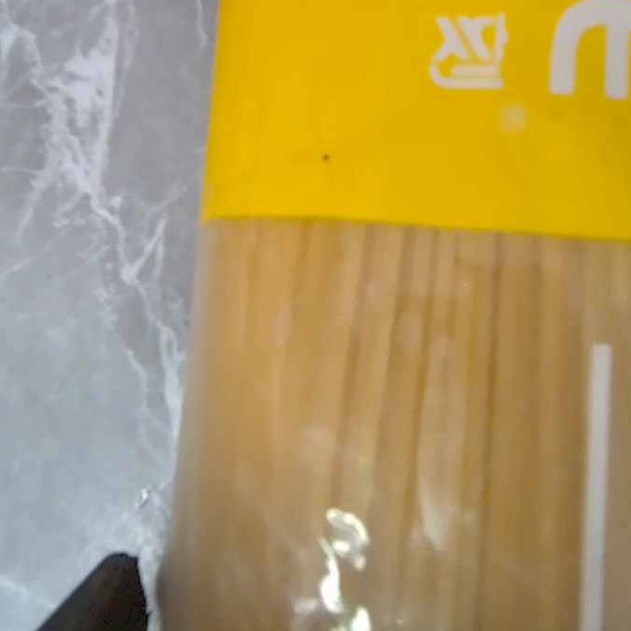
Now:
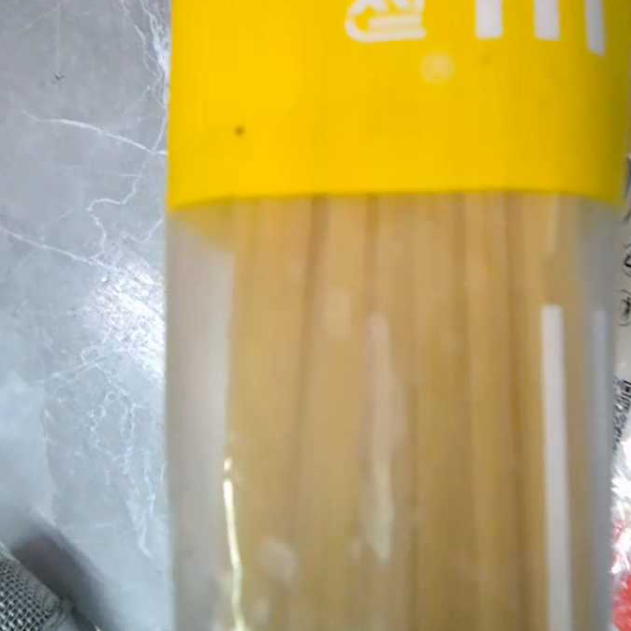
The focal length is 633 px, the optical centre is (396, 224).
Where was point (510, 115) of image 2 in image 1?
moved
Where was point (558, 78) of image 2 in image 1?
moved
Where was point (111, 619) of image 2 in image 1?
out of view
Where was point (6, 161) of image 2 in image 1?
out of view
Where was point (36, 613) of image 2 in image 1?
out of view
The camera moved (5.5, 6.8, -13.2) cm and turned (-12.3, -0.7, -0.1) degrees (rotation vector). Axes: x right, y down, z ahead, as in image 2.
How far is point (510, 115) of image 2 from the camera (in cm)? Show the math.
Match in image 1: it moved, so can't triangulate
Depth ≈ 6.3 cm
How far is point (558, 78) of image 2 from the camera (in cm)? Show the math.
Match in image 1: it moved, so can't triangulate
Depth ≈ 6.6 cm
